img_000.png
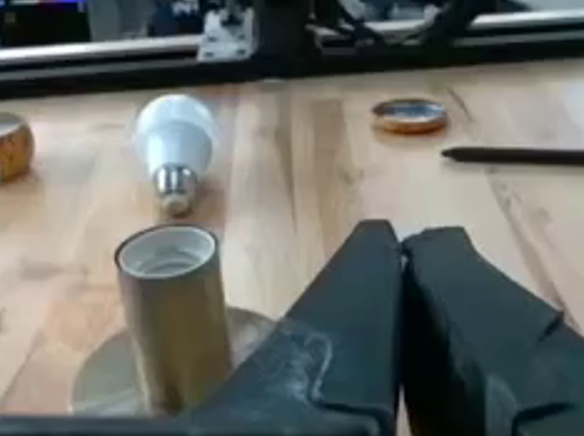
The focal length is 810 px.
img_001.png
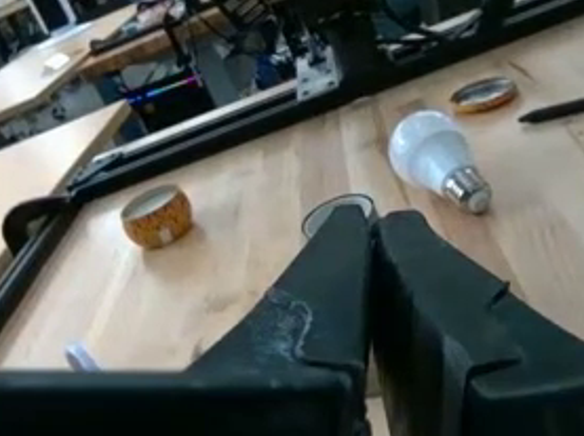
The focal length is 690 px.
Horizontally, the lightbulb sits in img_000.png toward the left.
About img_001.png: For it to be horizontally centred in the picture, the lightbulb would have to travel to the left.
